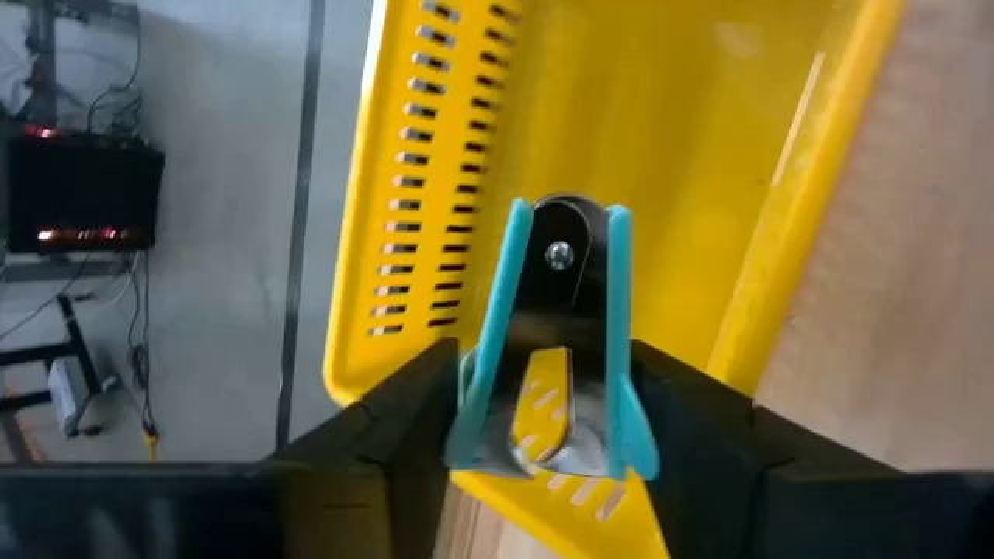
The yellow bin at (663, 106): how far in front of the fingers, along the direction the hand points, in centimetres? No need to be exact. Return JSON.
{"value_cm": 5}
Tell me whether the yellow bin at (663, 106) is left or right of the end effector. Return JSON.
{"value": "right"}
